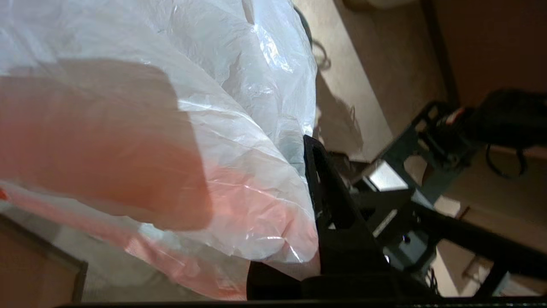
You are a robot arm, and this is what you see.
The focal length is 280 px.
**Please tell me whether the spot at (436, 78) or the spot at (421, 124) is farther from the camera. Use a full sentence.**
Of the spot at (436, 78) and the spot at (421, 124), the more remote from the camera is the spot at (436, 78).

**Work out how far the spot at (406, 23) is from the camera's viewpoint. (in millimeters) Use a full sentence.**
In this image, the depth of the spot at (406, 23) is roughly 1084 mm.

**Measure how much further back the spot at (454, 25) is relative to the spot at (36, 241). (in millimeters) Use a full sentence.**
The depth gap between the spot at (36, 241) and the farther spot at (454, 25) is 367 mm.

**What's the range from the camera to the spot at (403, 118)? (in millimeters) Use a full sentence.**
From the lens, the spot at (403, 118) is about 1158 mm away.

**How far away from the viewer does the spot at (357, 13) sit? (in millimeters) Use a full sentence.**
The spot at (357, 13) has a depth from the camera of 994 mm.

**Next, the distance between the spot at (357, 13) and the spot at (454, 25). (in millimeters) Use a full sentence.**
The distance from the spot at (357, 13) to the spot at (454, 25) is 375 mm.

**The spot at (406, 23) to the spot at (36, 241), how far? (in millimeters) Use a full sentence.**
Between the spot at (406, 23) and the spot at (36, 241), the distance is 1370 mm.

